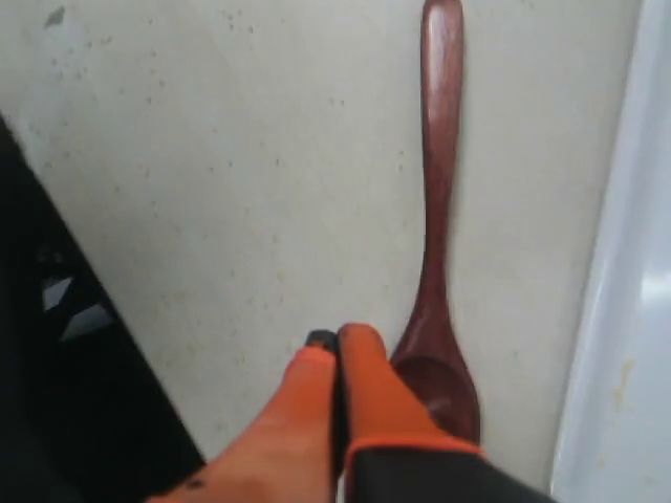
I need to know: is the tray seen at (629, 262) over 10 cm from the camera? yes
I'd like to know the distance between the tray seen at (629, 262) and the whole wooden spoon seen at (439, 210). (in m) 0.068 m
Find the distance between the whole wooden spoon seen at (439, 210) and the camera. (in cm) 19.6 cm
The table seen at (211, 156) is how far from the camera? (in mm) 215 mm
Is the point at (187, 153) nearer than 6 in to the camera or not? no
